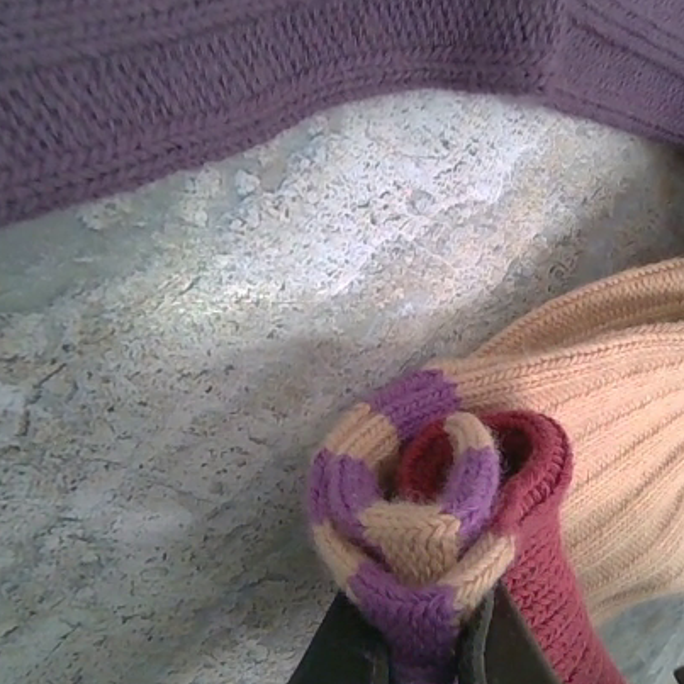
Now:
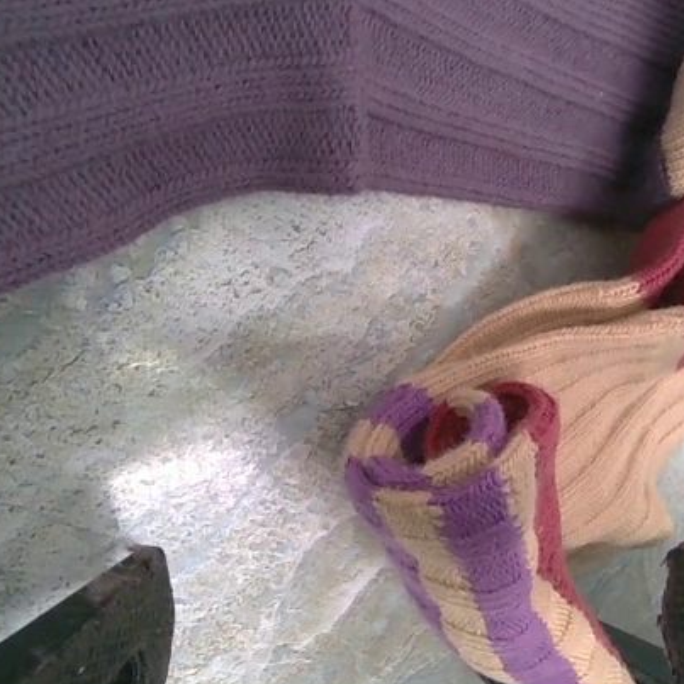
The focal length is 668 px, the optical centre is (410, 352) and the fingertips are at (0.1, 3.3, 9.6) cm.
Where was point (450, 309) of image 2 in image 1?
[592, 256]
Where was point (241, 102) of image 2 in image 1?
out of view
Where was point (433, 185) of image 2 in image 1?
[592, 105]
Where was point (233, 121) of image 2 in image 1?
out of view
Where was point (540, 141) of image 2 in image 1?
out of view
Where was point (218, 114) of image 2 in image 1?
out of view
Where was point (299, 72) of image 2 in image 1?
out of view
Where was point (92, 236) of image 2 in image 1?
[230, 126]
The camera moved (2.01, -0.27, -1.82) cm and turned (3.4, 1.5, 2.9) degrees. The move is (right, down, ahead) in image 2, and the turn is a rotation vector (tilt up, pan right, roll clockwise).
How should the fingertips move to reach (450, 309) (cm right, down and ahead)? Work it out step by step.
In image 1: (592, 256)
Lens distortion: small
Without the rotation = (592, 256) rotated by (-3.4, -1.5, -2.9) degrees = (568, 288)
Shift in x = 568 − 450 = 118 px
Pixels from centre = 568 − 410 = 158 px
Depth = (focal length × move right − pixels from centre × move ahead) ÷ shift = (668 × 2.01 − 158 × (-1.82)) ÷ 118 = (1342.68 − (-287.56)) ÷ 118 = 1630.24 ÷ 118 = 13.8 cm
Right of the camera = (x − centre x) × depth ÷ focal length = (450 − 410) × 13.8 ÷ 668 = 0.8 cm
Down from the camera = (y − centre y) × depth ÷ focal length = (309 − 352) × 13.8 ÷ 668 = -0.9 cm
From the fingertips = (right, down, depth) − fingertips = (0.8, -0.9, 13.8) − (0.1, 3.3, 9.6) = (0.7, -4.2, 4.2) cm
Between the fingers? no
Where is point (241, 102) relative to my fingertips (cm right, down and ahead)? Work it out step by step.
In image 1: out of view, so can't triangulate
Depth by eye ≈ 9.0 cm
Right of the camera = (x − centre x) × depth ÷ focal length = (241 − 410) × 9.0 ÷ 668 = -2.3 cm
Down from the camera = (y − centre y) × depth ÷ focal length = (102 − 352) × 9.0 ÷ 668 = -3.4 cm
From the fingertips = (right, down, depth) − fingertips = (-2.3, -3.4, 9.0) − (0.1, 3.3, 9.6) = (-2.4, -6.7, -0.6) cm
Between the fingers? no
